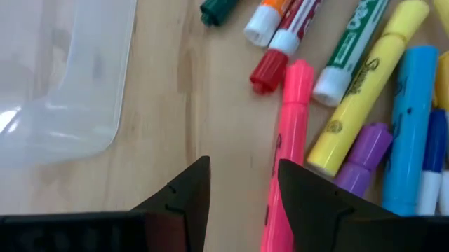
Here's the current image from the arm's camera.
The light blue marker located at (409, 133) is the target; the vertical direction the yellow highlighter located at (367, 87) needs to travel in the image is down.
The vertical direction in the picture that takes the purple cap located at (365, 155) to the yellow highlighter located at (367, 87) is up.
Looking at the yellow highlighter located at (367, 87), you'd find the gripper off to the left in this shot.
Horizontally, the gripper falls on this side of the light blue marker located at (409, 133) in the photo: left
